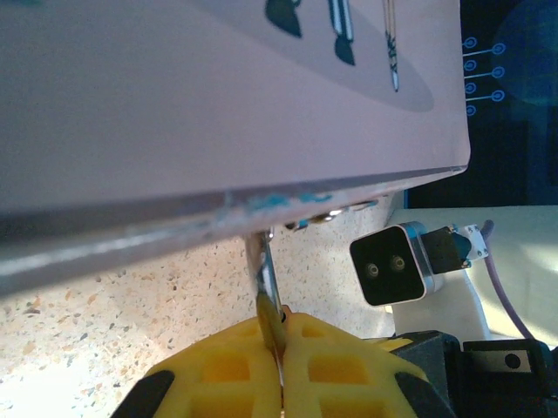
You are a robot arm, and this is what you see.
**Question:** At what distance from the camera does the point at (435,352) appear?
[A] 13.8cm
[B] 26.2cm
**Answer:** A

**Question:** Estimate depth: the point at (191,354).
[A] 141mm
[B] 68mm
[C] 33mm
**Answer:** B

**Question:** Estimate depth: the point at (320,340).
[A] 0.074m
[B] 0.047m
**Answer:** A

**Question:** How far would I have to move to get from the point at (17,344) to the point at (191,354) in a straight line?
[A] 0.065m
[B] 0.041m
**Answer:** A

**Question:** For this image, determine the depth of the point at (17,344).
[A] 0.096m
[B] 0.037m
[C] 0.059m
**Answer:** A

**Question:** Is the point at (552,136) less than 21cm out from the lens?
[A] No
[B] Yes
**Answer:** A

